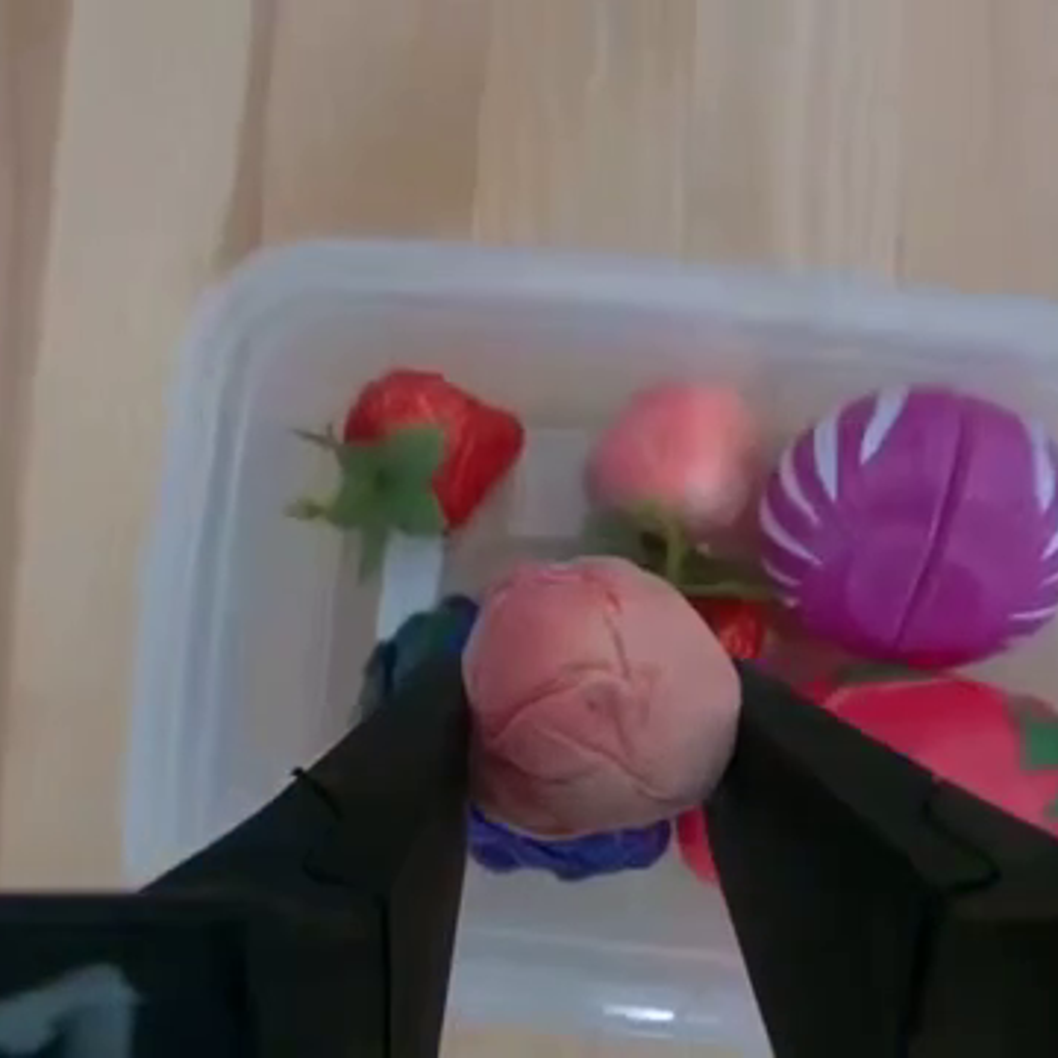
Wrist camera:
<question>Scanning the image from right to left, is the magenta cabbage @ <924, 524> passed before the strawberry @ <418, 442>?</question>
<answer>yes</answer>
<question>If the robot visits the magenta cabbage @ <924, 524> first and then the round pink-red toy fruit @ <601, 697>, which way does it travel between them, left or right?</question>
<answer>left</answer>
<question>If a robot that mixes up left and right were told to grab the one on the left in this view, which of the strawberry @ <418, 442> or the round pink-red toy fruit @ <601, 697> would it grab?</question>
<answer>the round pink-red toy fruit</answer>
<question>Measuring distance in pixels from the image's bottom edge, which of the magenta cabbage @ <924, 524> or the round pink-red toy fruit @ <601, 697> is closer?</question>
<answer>the round pink-red toy fruit</answer>
